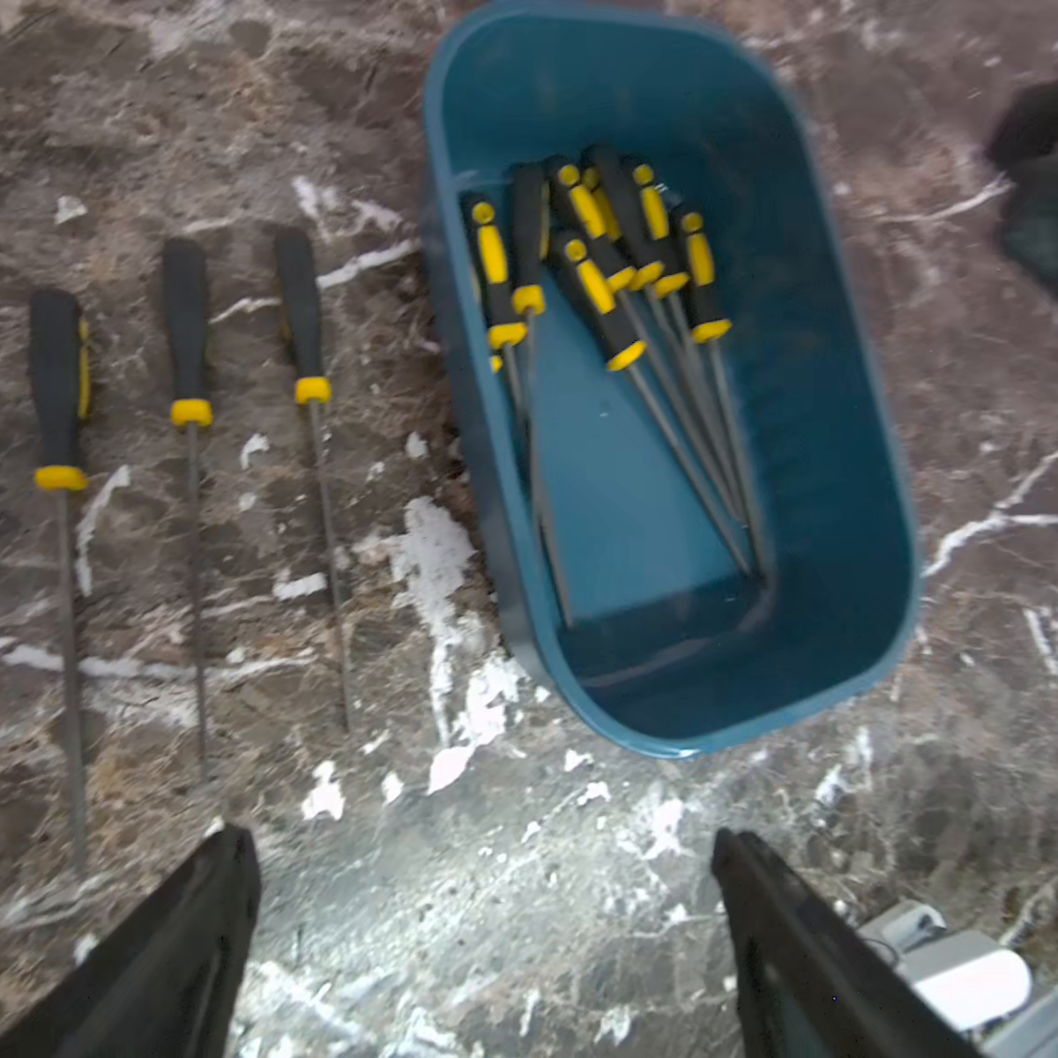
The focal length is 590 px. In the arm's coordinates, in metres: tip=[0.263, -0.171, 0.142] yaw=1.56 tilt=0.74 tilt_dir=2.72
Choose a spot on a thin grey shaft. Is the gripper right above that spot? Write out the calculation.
Thin grey shaft: pixel (193, 457)
Spot straight below the gripper: (359, 747)
Gap right in the image ≈ -0.061 m
Gap up in the image ≈ 0.093 m
Image right, in the arm's axes = (cos(yaw), sin(yaw)) = (cos(1.56), sin(1.56)) = (0.011, 1.000)
Image up, in the arm's axes = (-sin(yaw), cos(yaw)) = (-1.000, 0.011)
Move = gap right × image right + gap up × image up = -0.061 × (0.011, 1.000) + 0.093 × (-1.000, 0.011) = (-0.094, -0.060) m
Target = tip + move = (0.263, -0.171) + (-0.094, -0.060) = (0.169, -0.231) m
Distance to move = √((-0.094)² + (-0.060)²) = 0.112 m
Lined up (within 0.02 m)? 0.112 ≥ 0.02, so no
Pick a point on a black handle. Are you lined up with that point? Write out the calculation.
Black handle: pixel (57, 321)
Spot straight below the gripper: (359, 747)
Gap right in the image ≈ -0.103 m
Gap up in the image ≈ 0.129 m
Image right, in the arm's axes = (cos(yaw), sin(yaw)) = (cos(1.56), sin(1.56)) = (0.011, 1.000)
Image up, in the arm's axes = (-sin(yaw), cos(yaw)) = (-1.000, 0.011)
Move = gap right × image right + gap up × image up = -0.103 × (0.011, 1.000) + 0.129 × (-1.000, 0.011) = (-0.130, -0.102) m
Target = tip + move = (0.263, -0.171) + (-0.130, -0.102) = (0.133, -0.273) m
Distance to move = √((-0.130)² + (-0.102)²) = 0.165 m
Lined up (within 0.02 m)? 0.165 ≥ 0.02, so no
